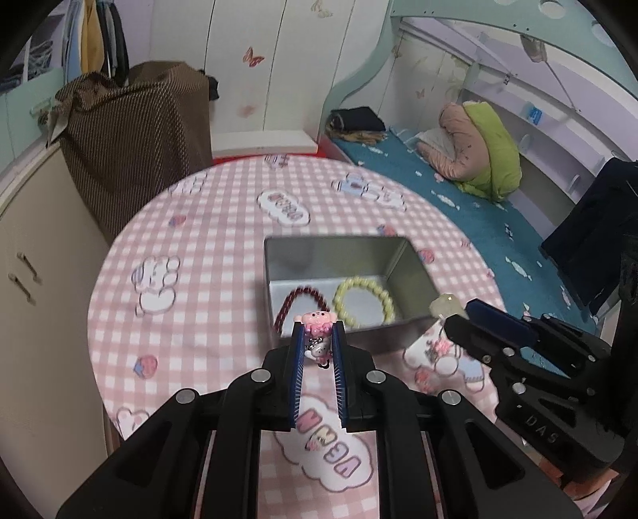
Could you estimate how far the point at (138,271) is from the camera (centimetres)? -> About 23.5 centimetres
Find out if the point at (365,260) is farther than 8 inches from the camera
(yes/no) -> Yes
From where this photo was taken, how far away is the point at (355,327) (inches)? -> About 9.3 inches
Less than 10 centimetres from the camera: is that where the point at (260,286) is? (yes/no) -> No
